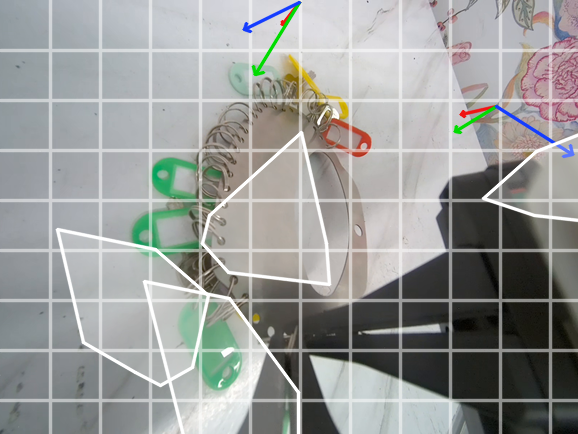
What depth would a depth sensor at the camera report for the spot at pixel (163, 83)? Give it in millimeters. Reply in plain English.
Roughly 147 millimetres from the viewpoint.
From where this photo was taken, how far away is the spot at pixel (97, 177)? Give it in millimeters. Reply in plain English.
The spot at pixel (97, 177) sits about 118 millimetres away.
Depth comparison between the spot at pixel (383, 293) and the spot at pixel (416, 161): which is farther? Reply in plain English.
The spot at pixel (416, 161).
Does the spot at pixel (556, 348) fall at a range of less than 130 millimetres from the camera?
Yep.
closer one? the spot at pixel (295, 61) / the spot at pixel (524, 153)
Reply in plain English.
The spot at pixel (295, 61) is the nearer one.
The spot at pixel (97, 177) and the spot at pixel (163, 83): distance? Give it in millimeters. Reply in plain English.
Approximately 67 millimetres.
